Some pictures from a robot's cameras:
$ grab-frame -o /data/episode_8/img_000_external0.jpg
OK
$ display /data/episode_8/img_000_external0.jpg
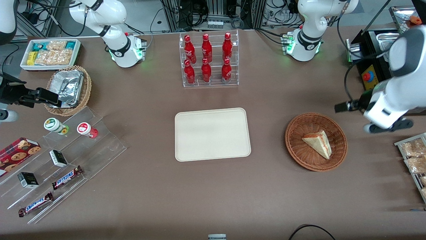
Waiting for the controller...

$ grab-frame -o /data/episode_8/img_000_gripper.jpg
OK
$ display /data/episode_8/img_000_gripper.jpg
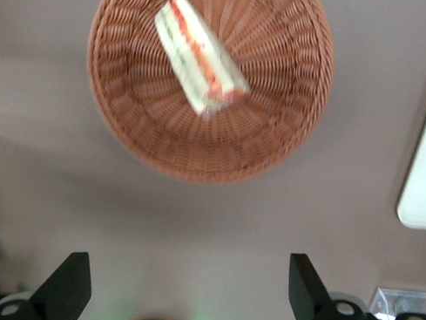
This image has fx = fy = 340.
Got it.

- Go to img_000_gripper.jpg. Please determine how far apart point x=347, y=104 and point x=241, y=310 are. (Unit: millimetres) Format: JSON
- {"answer_mm": 426}
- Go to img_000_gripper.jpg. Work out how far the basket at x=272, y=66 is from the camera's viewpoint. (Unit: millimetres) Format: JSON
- {"answer_mm": 435}
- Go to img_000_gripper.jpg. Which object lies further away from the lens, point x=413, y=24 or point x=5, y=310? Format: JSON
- {"answer": "point x=413, y=24"}
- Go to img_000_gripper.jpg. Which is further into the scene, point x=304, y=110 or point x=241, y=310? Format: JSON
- {"answer": "point x=241, y=310"}
